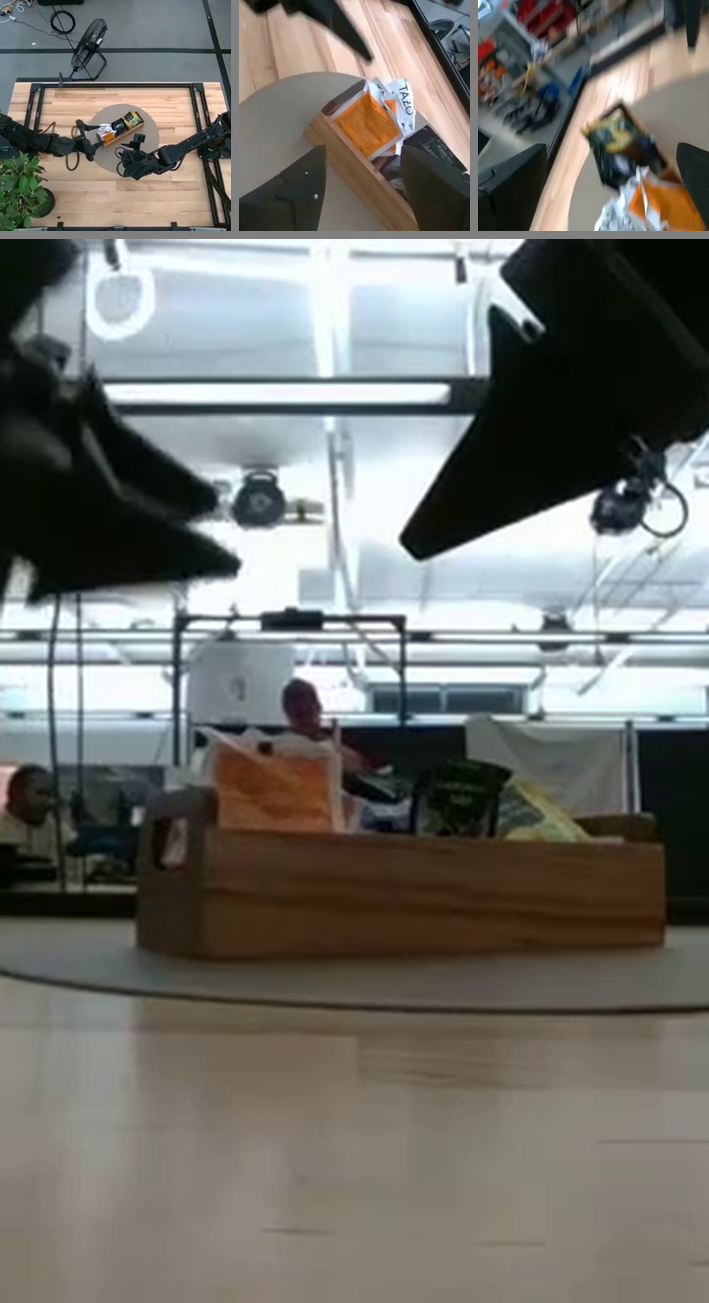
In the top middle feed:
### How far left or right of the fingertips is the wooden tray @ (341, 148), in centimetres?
1.6 cm left or so.

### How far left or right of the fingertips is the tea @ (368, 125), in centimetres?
1.3 cm right or so.

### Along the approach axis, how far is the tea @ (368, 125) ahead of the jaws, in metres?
0.123 m ahead.

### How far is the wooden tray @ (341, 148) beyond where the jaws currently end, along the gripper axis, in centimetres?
12.0 cm or so.

